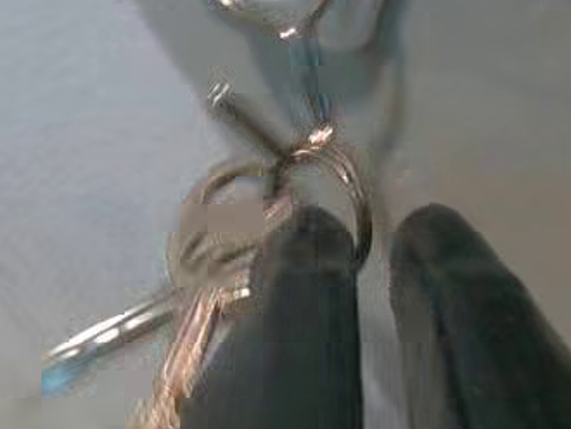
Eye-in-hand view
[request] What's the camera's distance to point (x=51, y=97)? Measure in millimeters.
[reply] I'd say 202 millimeters.
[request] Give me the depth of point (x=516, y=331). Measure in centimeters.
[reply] It's roughly 6.9 centimeters from the lens.
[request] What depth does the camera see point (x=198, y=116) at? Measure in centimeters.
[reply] It's about 15.9 centimeters away.
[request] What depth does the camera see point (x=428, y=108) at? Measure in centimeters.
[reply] 11.4 centimeters or so.
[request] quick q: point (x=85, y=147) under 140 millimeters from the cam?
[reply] no
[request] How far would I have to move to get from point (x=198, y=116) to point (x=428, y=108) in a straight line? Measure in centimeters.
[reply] They're about 6.3 centimeters apart.
